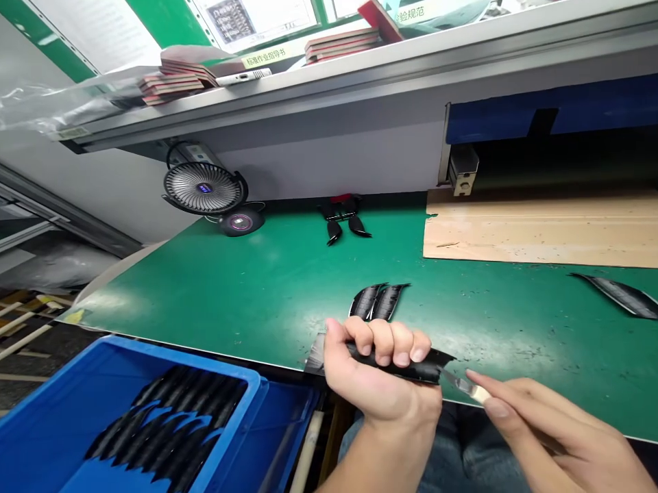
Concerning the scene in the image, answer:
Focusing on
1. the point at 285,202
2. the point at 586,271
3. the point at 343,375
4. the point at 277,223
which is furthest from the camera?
the point at 285,202

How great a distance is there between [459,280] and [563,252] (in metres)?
0.208

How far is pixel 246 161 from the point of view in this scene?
75.3 centimetres

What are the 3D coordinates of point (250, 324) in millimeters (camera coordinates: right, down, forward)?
(-143, 191, 429)

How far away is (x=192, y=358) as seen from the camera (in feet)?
1.376

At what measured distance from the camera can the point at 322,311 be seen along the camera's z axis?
396mm

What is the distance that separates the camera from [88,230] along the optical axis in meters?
1.806

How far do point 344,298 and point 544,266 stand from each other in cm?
37.6

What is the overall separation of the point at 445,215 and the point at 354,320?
1.514 feet

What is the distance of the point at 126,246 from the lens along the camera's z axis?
5.934 feet

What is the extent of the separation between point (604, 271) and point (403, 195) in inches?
18.99

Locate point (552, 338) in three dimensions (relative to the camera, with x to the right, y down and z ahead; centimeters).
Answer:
(31.1, 17.0, 26.4)

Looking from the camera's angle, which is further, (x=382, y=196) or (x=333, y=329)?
(x=382, y=196)

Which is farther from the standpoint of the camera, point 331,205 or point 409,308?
point 331,205

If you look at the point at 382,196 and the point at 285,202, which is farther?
the point at 285,202

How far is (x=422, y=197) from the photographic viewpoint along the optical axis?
610 mm

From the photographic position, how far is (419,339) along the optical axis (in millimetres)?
173

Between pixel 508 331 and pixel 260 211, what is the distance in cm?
81.3

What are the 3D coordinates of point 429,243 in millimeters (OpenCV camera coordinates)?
(222, -10, 454)

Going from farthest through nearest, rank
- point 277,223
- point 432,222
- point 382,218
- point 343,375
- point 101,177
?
1. point 101,177
2. point 277,223
3. point 382,218
4. point 432,222
5. point 343,375

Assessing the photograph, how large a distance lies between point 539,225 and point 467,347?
38.1cm

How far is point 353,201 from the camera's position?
2.250 feet

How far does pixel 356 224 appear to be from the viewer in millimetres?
563
